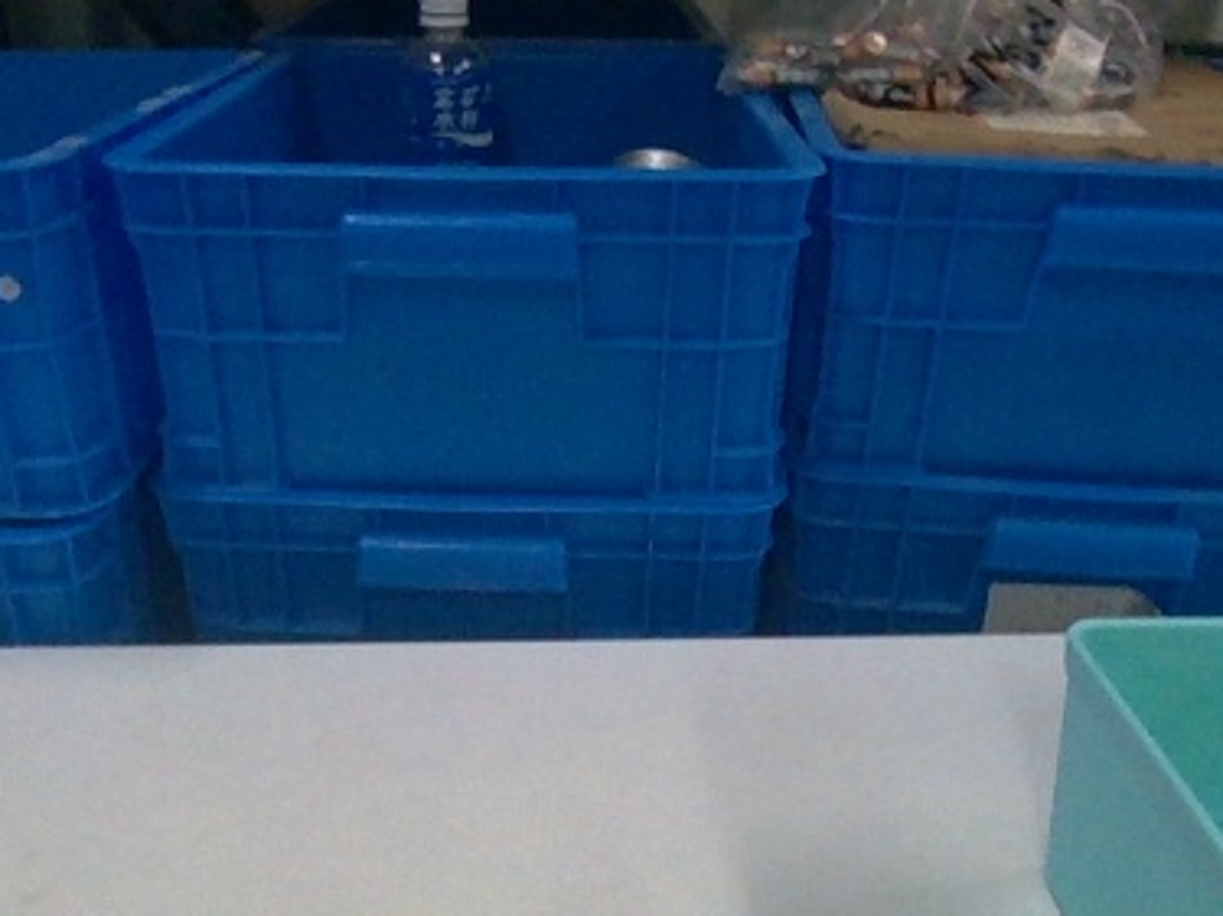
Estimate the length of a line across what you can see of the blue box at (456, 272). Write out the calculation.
Actual size ≈ 29.2 cm
Edges: (145, 272), (794, 272)
Apparent size = 794 - 145 = 649 px
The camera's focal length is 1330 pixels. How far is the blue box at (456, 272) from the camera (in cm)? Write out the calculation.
Depth = focal length * actual size / apparent size = 1330 * 29.2 / 649 = 59.8 cm
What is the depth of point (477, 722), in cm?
57.2
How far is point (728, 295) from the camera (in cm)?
59.5
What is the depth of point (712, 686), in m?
0.598
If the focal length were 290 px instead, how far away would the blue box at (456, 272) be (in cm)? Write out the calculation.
Depth = focal length * actual size / apparent size = 290 * 29.2 / 649 = 13.0 cm
